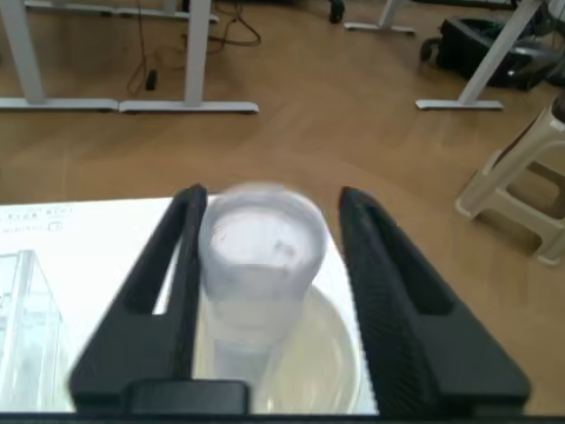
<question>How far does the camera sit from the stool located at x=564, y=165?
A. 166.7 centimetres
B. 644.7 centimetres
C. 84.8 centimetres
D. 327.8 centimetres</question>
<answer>A. 166.7 centimetres</answer>
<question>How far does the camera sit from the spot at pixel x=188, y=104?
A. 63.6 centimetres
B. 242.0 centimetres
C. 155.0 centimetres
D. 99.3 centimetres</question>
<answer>C. 155.0 centimetres</answer>
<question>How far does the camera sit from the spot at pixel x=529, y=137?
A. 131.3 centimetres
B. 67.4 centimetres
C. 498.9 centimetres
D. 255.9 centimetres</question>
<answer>A. 131.3 centimetres</answer>
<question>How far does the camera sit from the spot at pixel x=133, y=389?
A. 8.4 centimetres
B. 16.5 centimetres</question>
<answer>A. 8.4 centimetres</answer>
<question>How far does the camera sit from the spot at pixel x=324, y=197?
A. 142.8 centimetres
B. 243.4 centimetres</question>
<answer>A. 142.8 centimetres</answer>
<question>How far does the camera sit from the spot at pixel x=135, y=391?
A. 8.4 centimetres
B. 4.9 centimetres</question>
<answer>A. 8.4 centimetres</answer>
